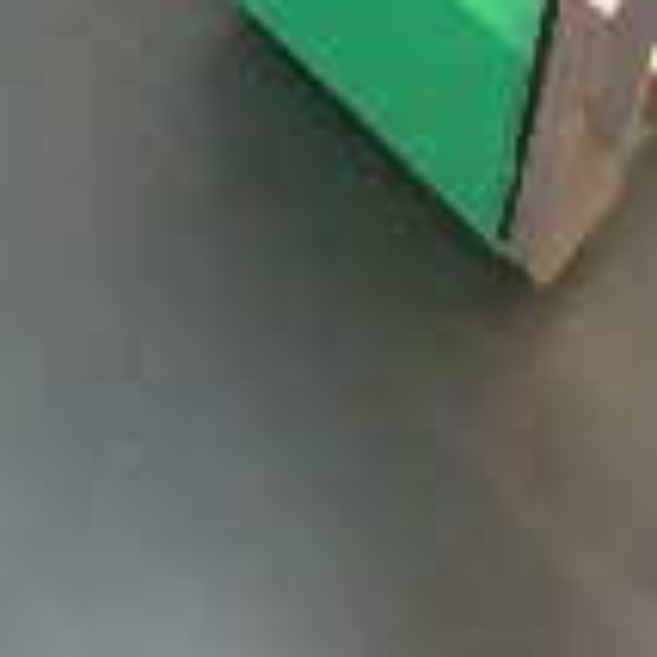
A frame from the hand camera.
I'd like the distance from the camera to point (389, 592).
approximately 12.3 cm

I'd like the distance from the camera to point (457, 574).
approximately 12.4 cm

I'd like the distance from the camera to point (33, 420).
approximately 13.3 cm

